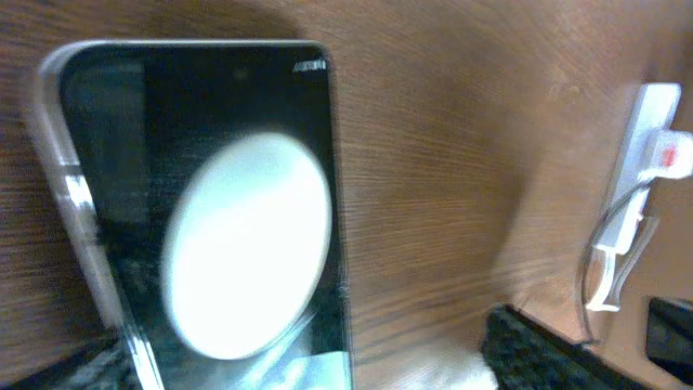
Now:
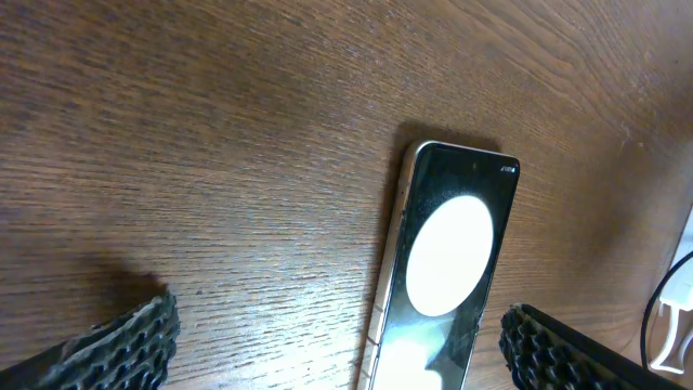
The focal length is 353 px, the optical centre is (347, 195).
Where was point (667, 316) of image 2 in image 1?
[602, 261]
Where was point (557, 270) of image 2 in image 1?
[494, 231]
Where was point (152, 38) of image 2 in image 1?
out of view
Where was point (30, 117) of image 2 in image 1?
out of view
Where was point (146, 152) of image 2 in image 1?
out of view
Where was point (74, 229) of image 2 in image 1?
out of view
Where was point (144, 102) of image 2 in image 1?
out of view
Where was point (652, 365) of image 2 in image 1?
[591, 307]
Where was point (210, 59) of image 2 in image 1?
out of view
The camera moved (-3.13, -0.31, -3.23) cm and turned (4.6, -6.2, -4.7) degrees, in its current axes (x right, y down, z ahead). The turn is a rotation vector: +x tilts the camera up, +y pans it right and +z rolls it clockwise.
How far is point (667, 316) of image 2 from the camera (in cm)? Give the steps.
In image 1: (602, 261)
Lens distortion: small
Corrected for the turn = (602, 261) rotated by (-4.6, 6.2, 4.7) degrees = (664, 323)
Shift in y = 323 - 316 = 7 px, too small to triangulate
Depth ≈ 45.8 cm
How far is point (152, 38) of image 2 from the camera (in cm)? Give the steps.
In image 1: out of view, so can't triangulate
Depth ≈ 8.4 cm
